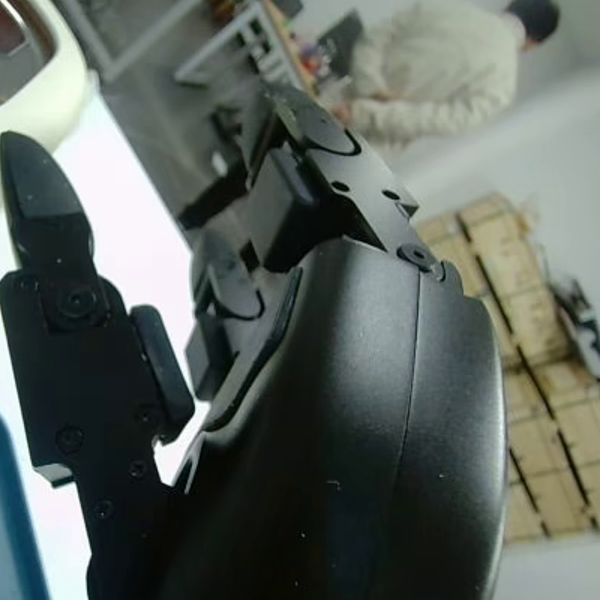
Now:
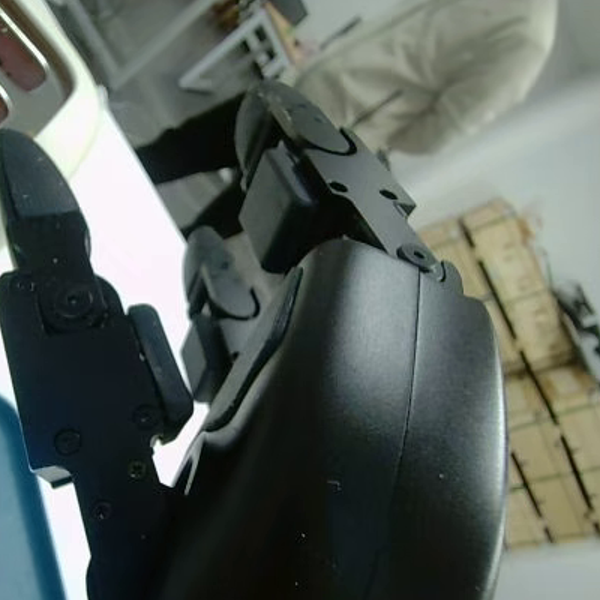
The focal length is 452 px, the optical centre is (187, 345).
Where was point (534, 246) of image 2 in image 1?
[532, 241]
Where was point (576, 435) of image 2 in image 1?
[573, 430]
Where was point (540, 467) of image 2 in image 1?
[537, 462]
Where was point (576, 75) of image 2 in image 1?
[574, 69]
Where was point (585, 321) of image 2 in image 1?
[582, 316]
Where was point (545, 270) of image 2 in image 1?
[542, 265]
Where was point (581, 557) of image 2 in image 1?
[577, 551]
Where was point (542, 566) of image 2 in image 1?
[538, 560]
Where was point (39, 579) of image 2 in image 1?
out of view
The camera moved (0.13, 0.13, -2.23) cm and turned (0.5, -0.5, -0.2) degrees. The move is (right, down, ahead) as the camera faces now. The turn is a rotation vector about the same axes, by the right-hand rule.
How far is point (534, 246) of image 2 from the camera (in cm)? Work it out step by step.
Match in image 1: (532, 241)
Lens distortion: small
Corrected for the turn = (532, 241) rotated by (-0.5, 0.5, 0.2) degrees = (538, 246)
Shift in x = 538 - 534 = 4 px, too small to triangulate
Estimated depth ≈ 269.7 cm
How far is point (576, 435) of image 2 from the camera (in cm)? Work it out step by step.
Match in image 1: (573, 430)
Lens distortion: small
Corrected for the turn = (573, 430) rotated by (-0.5, 0.5, 0.2) degrees = (580, 436)
Shift in x = 580 - 576 = 4 px, too small to triangulate
Estimated depth ≈ 270.9 cm
